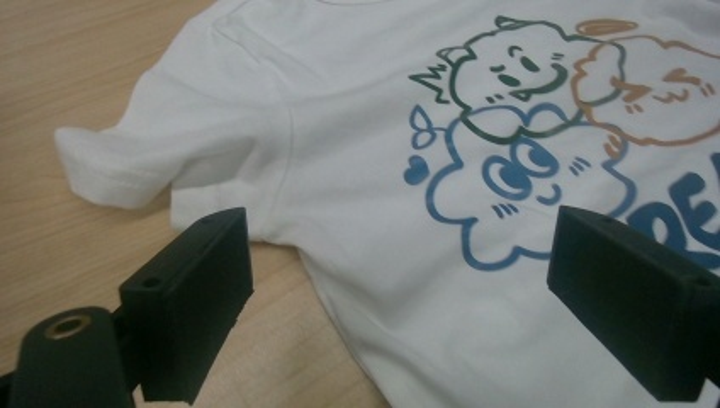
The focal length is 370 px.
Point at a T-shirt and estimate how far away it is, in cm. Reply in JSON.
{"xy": [401, 123], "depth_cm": 20.1}
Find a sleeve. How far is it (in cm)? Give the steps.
Pixel: (199, 136)
Edges: (119, 206), (272, 80)
Size in the image = sqrt((272 - 119)^2 + (206 - 80)^2) = 198 px
Actual size: about 10.4 cm
Depth = focal length * actual size / size in the image = 370 * 10.4 / 198 = 19.4 cm
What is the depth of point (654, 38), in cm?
24.3
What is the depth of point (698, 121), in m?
0.21
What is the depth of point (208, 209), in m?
0.17
